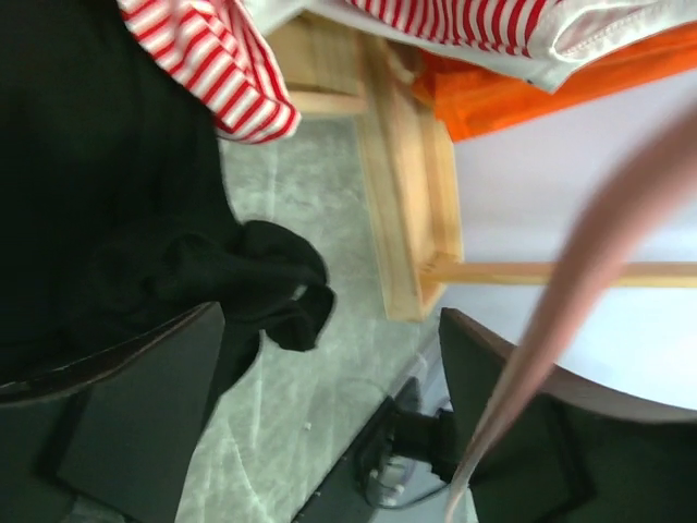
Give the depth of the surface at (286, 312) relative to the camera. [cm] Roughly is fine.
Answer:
I'd say 32 cm.
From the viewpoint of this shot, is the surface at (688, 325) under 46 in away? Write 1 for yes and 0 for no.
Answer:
1
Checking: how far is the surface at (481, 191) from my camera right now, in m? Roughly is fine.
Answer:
It's 0.74 m away.
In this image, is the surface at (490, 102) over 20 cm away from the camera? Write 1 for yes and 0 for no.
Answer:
1
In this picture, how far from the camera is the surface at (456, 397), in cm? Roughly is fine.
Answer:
I'd say 12 cm.
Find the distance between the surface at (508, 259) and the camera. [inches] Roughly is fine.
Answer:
Estimated at 30 in.
